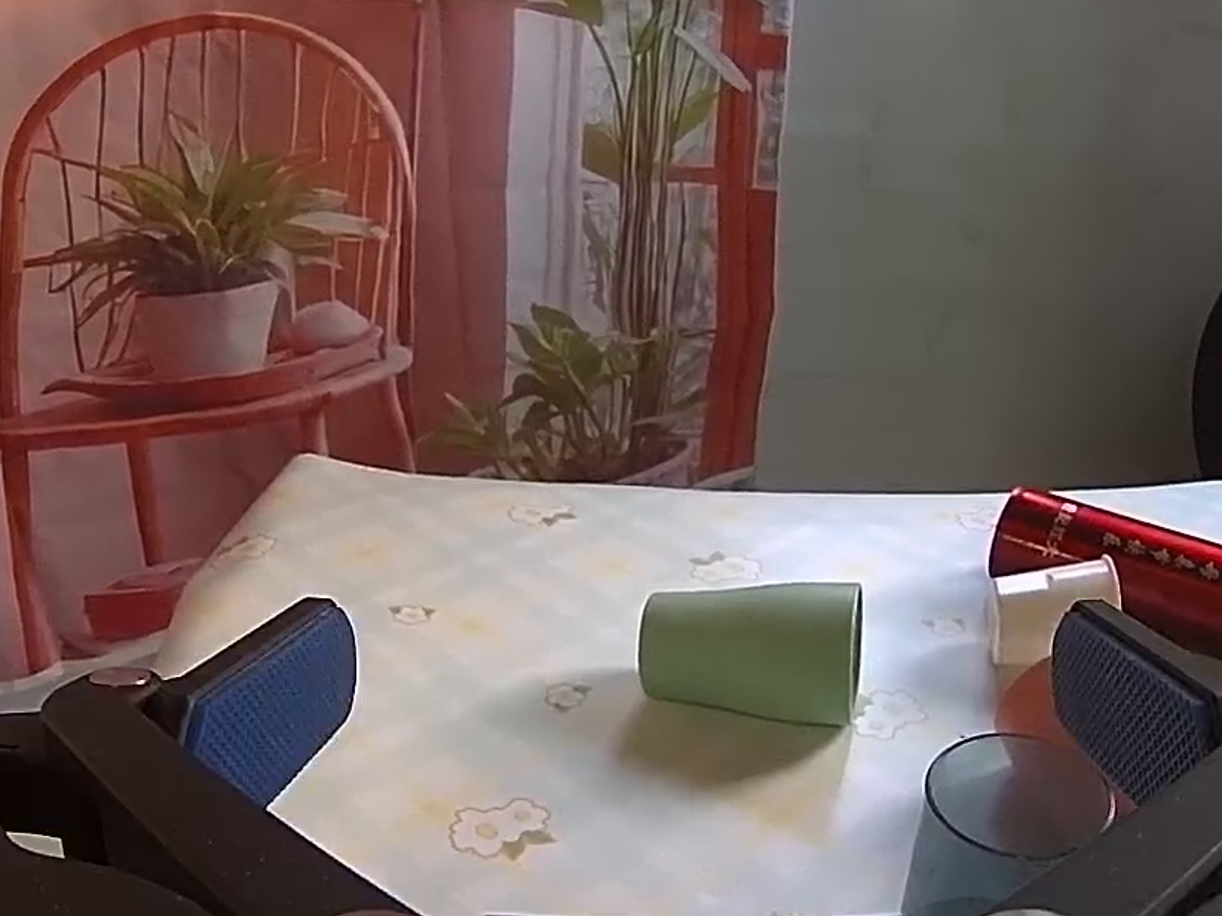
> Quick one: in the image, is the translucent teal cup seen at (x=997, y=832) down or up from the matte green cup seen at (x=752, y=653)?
down
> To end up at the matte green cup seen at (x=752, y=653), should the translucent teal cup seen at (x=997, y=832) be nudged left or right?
left
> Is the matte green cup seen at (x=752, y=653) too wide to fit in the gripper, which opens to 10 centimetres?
no
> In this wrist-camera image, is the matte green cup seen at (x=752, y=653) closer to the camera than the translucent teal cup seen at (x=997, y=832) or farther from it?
farther
